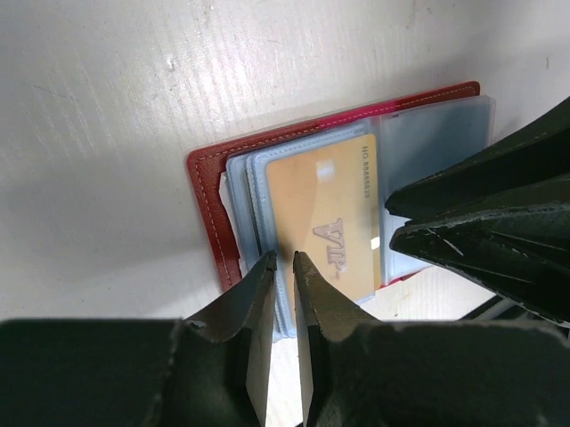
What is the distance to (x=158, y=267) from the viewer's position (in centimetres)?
14.0

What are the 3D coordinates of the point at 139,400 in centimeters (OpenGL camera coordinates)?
(-1.2, -1.5, -2.9)

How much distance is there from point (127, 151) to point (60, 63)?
32 mm

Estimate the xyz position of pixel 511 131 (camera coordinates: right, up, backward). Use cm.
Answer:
(14.1, 5.5, -21.7)

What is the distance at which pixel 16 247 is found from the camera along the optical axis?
0.376 feet

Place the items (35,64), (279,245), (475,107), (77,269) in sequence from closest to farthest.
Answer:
(35,64) → (77,269) → (279,245) → (475,107)

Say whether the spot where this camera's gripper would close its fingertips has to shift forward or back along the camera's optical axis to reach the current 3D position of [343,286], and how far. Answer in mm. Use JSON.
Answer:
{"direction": "forward", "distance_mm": 34}

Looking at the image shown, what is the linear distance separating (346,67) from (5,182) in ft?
0.435

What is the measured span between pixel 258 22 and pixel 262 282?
0.094 metres

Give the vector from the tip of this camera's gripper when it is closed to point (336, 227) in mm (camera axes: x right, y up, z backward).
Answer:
(25, 13, -19)

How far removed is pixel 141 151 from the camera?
123 millimetres

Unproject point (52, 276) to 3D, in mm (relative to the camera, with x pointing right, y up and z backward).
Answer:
(-83, -20, -122)

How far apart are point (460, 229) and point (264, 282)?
0.087m

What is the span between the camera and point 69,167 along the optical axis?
0.375 feet

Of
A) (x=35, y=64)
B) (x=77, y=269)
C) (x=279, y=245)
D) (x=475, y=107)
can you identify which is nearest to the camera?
(x=35, y=64)

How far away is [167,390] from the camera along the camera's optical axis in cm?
3.4

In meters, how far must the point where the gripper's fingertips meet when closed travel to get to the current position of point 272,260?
0.011

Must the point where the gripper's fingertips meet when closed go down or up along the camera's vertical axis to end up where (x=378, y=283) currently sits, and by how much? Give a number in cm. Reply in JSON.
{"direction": "down", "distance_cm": 1.9}

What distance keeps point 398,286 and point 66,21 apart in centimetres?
20.2

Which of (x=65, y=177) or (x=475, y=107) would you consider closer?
(x=65, y=177)

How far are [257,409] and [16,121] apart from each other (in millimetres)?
108

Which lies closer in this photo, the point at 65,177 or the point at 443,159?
the point at 65,177

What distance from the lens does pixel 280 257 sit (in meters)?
0.159

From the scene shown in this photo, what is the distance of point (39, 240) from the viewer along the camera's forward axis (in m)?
0.117

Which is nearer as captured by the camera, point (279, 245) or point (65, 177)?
point (65, 177)

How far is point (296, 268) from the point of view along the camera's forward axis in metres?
0.136

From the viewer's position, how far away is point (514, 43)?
0.193 m
